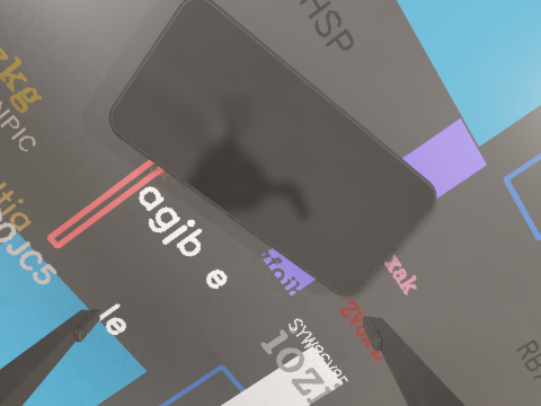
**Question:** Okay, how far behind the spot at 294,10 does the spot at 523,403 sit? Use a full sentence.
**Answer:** The range offset of the spot at 523,403 beyond the spot at 294,10 is 63 mm.

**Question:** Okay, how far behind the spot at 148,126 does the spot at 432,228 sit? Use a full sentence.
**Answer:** The range offset of the spot at 432,228 beyond the spot at 148,126 is 32 mm.

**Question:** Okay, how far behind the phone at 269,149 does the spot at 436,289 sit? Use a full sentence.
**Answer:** The range offset of the spot at 436,289 beyond the phone at 269,149 is 34 mm.

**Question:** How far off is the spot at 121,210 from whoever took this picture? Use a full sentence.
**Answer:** From the lens, the spot at 121,210 is about 190 mm away.

